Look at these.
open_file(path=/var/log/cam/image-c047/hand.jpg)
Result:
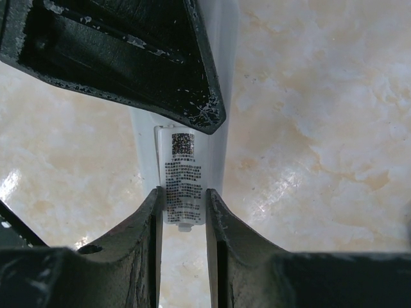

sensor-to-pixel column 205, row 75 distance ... 0.104 meters.
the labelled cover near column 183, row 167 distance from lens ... 0.142 meters.
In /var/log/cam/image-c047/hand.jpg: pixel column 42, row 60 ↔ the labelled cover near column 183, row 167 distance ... 0.079 meters.
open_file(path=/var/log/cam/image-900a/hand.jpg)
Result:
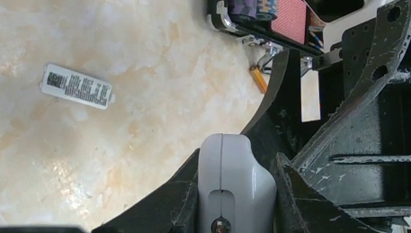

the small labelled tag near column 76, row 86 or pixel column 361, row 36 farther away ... The small labelled tag near column 76, row 86.
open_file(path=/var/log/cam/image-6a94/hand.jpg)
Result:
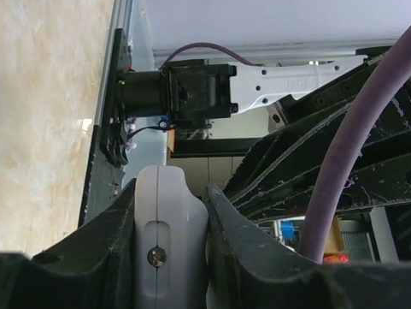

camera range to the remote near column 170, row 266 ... 0.094 meters.
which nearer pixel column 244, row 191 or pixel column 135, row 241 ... Pixel column 135, row 241.
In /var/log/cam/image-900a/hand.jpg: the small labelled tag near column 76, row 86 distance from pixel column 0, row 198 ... 0.101 meters.
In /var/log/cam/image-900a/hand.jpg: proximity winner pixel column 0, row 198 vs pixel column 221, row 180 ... Pixel column 221, row 180.
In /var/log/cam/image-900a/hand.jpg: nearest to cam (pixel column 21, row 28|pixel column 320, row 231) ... Pixel column 320, row 231.
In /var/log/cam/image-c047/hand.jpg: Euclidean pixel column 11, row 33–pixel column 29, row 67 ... 0.010 meters.
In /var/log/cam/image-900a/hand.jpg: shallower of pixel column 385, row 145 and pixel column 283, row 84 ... Pixel column 385, row 145.
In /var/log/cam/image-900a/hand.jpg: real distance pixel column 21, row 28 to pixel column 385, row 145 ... 0.268 meters.
